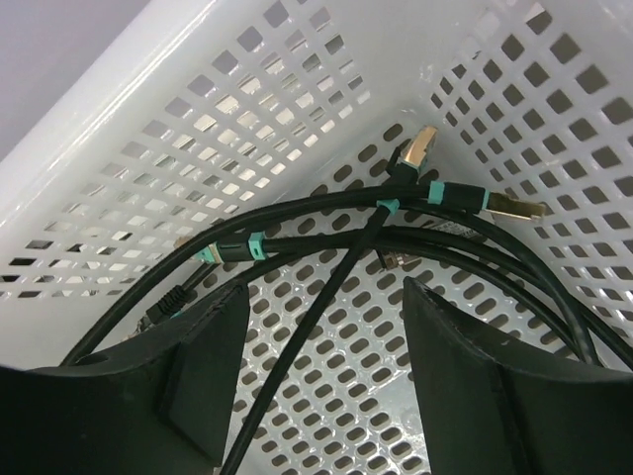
Say whether the spot at pixel (354, 369) is located less than 45 centimetres from the camera that shot this.
yes

Looking from the camera, how much further away is the spot at pixel (250, 341) than the spot at pixel (223, 229)? Answer in a sentence.
Relative to the camera, the spot at pixel (250, 341) is deeper than the spot at pixel (223, 229) by 5.3 centimetres.

Which is further off, the spot at pixel (499, 318) or the spot at pixel (594, 57)? Answer in a sentence.
Looking at the spot at pixel (499, 318) and the spot at pixel (594, 57), the one further back is the spot at pixel (499, 318).

Which is further off, the spot at pixel (197, 429) or the spot at pixel (257, 357)? Answer in a sentence.
Between the spot at pixel (197, 429) and the spot at pixel (257, 357), the greater distance from the camera belongs to the spot at pixel (257, 357).

